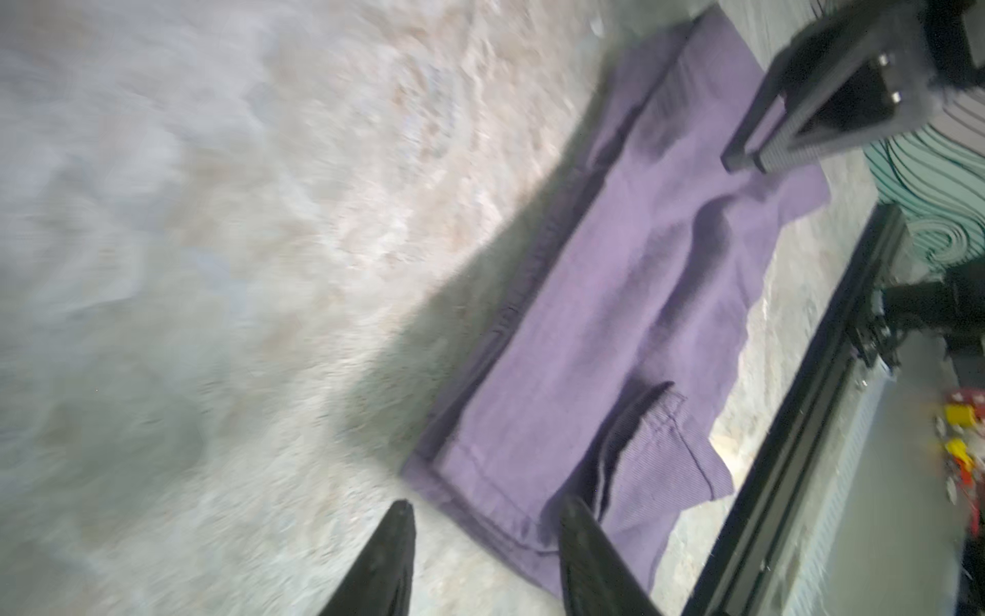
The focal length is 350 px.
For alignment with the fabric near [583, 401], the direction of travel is right.
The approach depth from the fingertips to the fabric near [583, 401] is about 0.113 m.
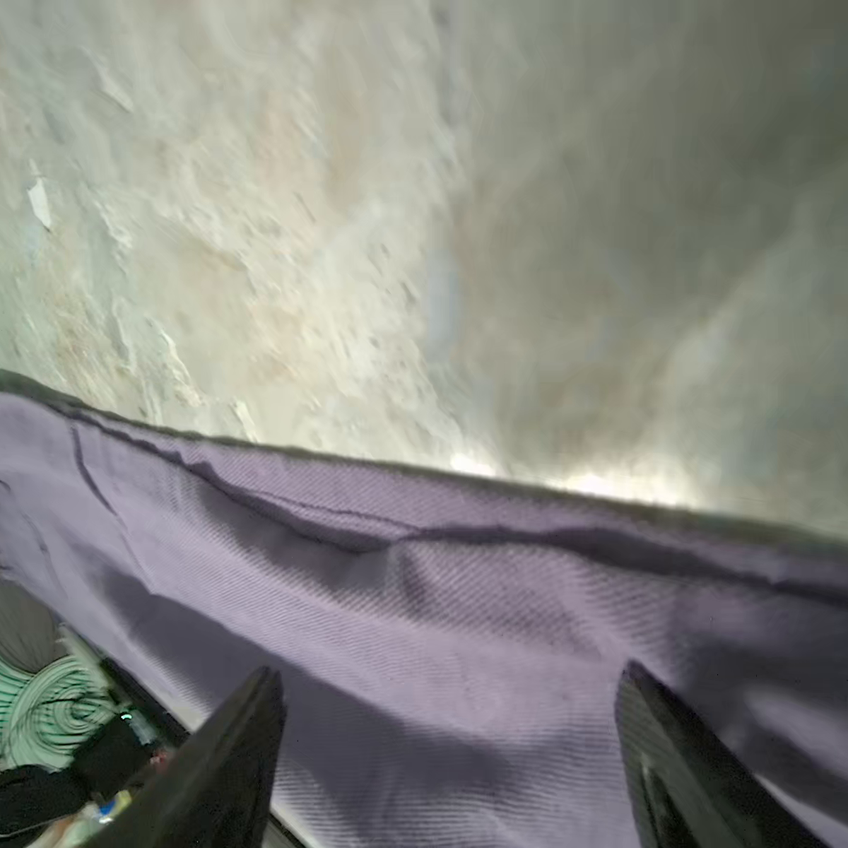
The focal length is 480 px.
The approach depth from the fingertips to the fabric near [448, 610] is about 0.019 m.
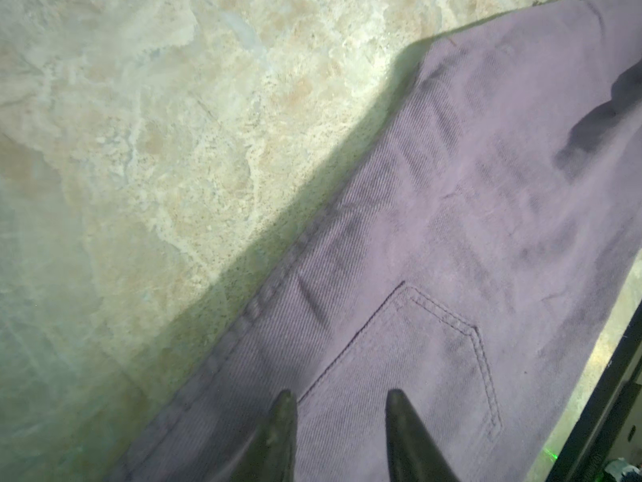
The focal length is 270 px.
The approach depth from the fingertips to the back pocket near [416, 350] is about 0.058 m.
